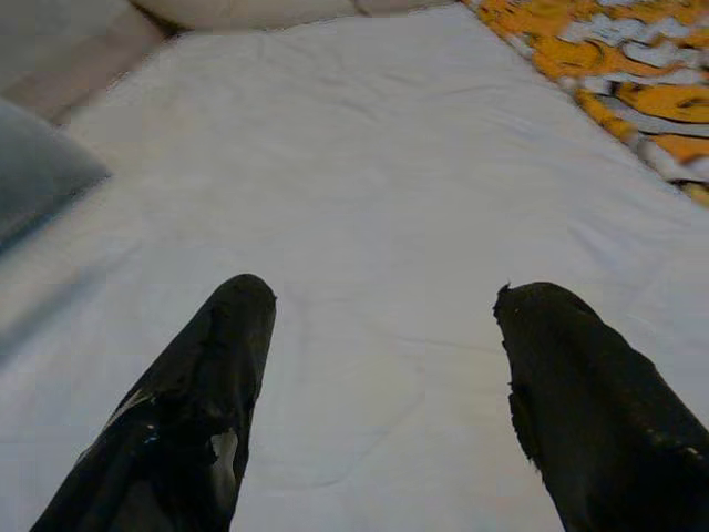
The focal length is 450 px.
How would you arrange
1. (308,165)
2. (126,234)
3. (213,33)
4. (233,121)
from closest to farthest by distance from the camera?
(126,234) → (308,165) → (233,121) → (213,33)

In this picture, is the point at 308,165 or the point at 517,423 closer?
the point at 517,423

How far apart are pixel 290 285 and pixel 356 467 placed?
5.80 inches

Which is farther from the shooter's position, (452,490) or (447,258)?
(447,258)

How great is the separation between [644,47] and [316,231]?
597mm

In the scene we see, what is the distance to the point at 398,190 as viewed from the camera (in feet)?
1.43

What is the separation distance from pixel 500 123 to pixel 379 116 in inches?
5.85

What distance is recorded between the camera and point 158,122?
616mm

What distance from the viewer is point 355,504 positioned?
0.729 feet

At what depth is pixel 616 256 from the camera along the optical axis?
13.18 inches

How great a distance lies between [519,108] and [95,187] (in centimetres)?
49.8

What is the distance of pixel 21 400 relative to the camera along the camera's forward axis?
0.28 meters

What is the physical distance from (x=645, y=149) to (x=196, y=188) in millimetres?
454

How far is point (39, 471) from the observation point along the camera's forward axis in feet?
0.80

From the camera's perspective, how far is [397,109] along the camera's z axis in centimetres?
58.4

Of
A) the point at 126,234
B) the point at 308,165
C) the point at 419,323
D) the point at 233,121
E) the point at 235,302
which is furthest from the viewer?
the point at 233,121

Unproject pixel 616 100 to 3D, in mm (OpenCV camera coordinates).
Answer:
(307, -187, 516)

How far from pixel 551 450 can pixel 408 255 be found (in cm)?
28.3

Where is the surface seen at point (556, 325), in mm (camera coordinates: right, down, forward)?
(36, 11, 79)

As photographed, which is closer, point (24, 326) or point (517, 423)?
point (517, 423)

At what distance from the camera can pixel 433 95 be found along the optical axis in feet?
1.99

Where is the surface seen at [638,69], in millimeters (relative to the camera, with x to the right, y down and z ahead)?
(376, -253, 584)

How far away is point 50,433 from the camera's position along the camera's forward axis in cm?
25.9
